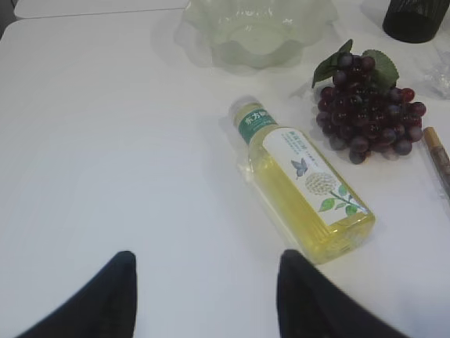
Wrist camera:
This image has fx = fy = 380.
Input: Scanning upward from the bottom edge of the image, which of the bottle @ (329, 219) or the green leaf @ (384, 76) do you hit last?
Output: The green leaf.
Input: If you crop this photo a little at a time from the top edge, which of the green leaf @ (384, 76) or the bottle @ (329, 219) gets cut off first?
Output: The green leaf.
